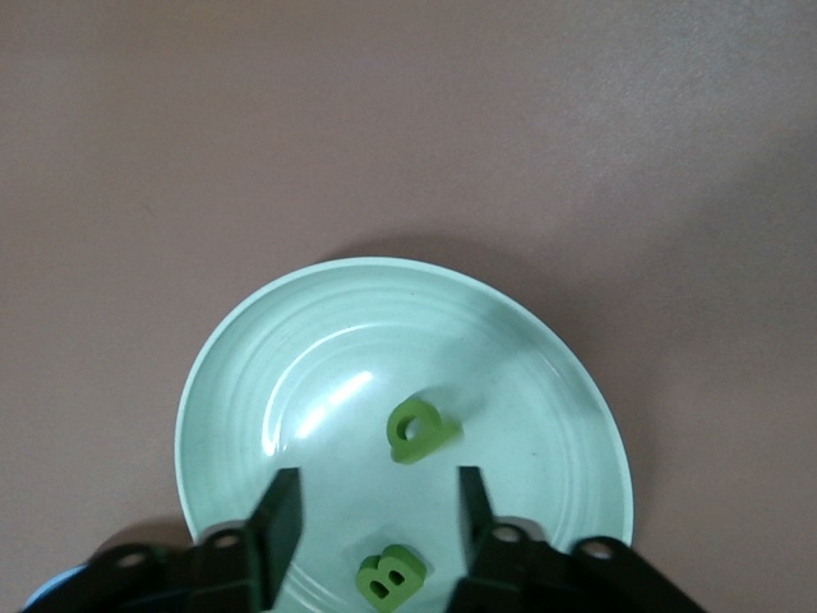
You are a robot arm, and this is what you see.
**Question:** left or right of the jaws: the green plate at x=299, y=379
**Answer:** left

**Question:** Does the TCP fall short of the green plate after 100 mm along its heading? (Y/N)
**Answer:** N

